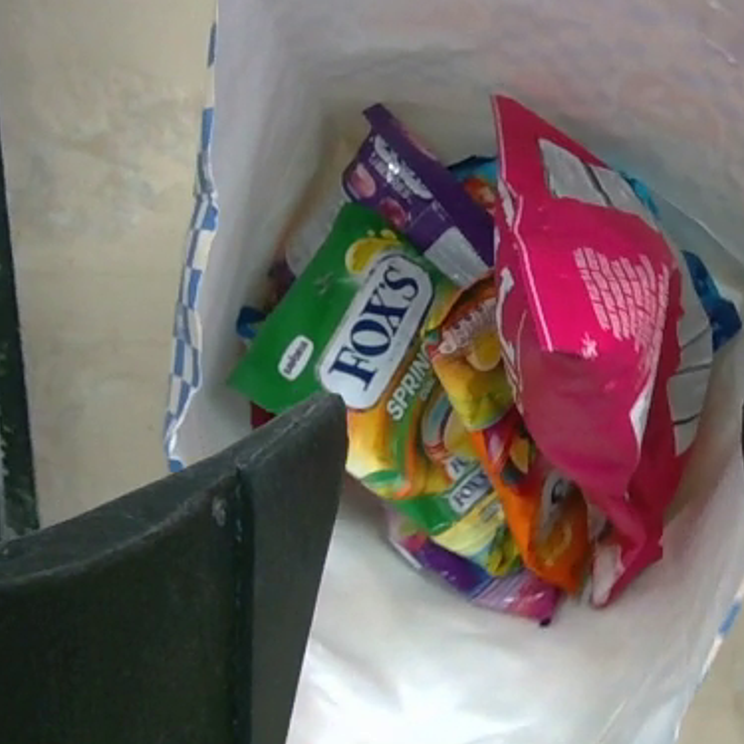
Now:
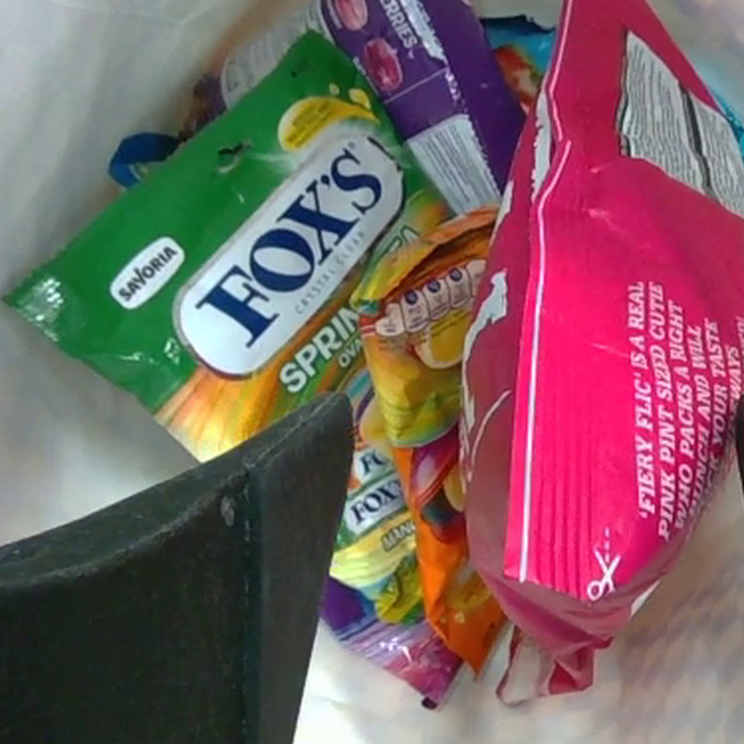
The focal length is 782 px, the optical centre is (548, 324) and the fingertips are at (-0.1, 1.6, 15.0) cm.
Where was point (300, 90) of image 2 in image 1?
[351, 238]
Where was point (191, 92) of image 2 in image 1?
[266, 276]
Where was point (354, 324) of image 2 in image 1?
[423, 367]
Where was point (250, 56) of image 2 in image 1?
[303, 238]
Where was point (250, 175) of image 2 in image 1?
[337, 292]
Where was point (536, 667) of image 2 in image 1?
[610, 557]
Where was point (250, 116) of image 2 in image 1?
[325, 261]
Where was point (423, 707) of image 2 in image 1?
[541, 627]
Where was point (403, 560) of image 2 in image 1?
[498, 529]
